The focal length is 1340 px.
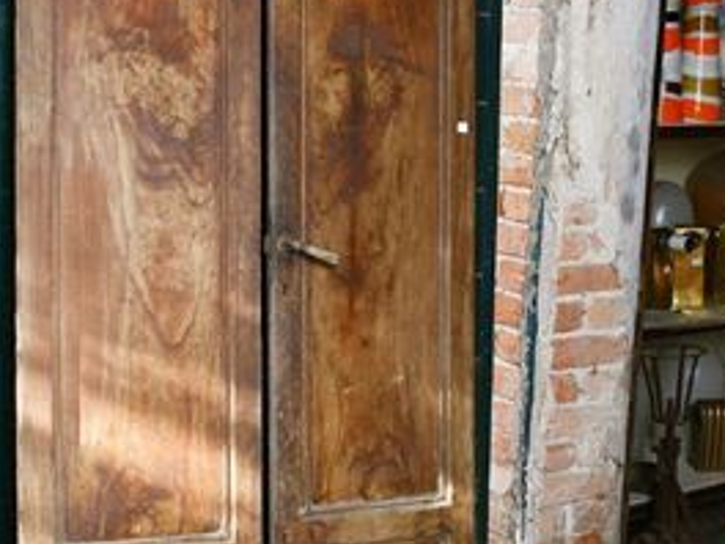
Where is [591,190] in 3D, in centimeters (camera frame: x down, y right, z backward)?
(-19, 53, -317)

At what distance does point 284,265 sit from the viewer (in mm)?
2654

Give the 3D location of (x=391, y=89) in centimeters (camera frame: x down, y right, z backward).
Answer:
(-37, 6, -276)

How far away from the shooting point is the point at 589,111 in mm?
3140

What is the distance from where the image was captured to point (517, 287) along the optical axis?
3.15 meters

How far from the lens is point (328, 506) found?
8.99 ft

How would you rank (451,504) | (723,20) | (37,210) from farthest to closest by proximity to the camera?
(723,20)
(451,504)
(37,210)

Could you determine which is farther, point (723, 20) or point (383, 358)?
point (723, 20)

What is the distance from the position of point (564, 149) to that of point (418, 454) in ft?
2.60

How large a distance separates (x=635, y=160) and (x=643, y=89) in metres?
0.17

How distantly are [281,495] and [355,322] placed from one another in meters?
0.38

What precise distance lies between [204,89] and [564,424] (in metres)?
1.25

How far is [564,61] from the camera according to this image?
3075 mm

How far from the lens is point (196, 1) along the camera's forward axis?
2.53 meters

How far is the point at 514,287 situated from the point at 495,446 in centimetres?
39

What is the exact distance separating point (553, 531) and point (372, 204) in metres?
1.00

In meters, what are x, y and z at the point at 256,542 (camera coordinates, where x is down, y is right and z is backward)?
(0.53, -0.21, -2.62)

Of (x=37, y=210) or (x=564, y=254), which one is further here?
(x=564, y=254)

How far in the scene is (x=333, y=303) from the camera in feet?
8.93

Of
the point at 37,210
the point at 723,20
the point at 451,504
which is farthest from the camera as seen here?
the point at 723,20

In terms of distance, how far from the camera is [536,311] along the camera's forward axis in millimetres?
3146

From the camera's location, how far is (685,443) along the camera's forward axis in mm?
4229

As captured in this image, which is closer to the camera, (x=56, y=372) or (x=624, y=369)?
(x=56, y=372)
